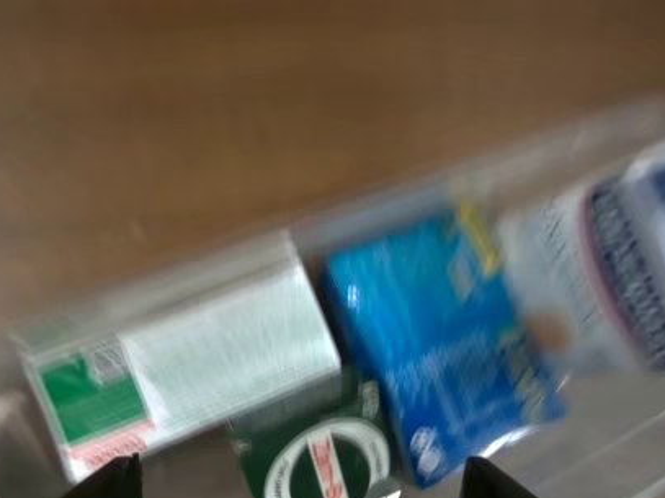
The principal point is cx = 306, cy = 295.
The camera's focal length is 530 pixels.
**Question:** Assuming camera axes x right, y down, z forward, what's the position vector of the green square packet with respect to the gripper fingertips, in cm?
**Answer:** [0.4, 2.1, 10.1]

